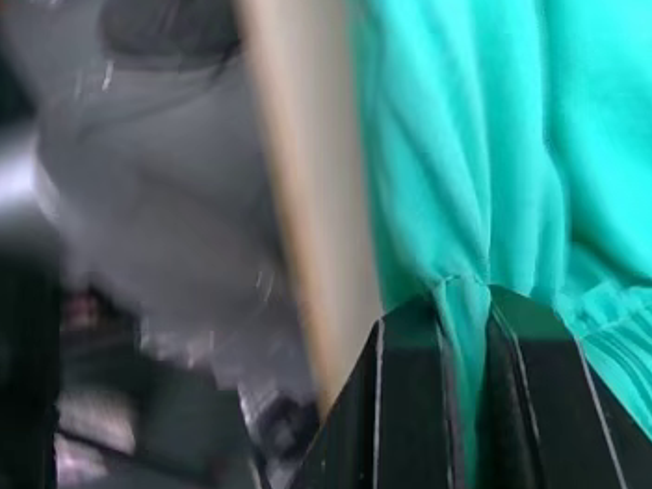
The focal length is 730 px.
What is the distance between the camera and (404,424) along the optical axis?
67mm

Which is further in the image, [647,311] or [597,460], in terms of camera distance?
[647,311]

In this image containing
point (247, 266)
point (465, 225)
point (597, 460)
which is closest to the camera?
point (597, 460)

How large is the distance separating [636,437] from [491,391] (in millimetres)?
16

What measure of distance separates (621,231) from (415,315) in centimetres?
4.6

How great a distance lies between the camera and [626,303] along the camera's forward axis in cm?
10.6

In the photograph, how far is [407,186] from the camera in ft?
0.29

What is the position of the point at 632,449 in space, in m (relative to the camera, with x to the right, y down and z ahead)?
(0.028, 0.019, 0.065)

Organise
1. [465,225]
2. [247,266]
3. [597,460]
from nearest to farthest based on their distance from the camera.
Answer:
[597,460] < [465,225] < [247,266]

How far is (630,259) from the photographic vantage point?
0.11 metres

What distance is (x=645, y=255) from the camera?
0.349 feet

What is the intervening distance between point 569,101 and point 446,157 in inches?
1.60

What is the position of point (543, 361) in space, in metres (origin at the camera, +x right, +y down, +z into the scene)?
(0.022, 0.012, 0.073)

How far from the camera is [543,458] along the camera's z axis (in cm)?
6.3

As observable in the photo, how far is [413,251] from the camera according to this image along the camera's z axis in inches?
3.48

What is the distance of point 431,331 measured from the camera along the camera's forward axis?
0.08 m

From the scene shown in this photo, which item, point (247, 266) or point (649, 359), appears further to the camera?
point (247, 266)

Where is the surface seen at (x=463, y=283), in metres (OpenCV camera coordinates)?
(0.016, 0.004, 0.083)

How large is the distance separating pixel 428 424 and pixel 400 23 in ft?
0.17

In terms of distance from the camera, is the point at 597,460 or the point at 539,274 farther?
the point at 539,274

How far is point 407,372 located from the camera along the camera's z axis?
7.3 centimetres

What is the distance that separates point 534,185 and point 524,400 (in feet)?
0.13
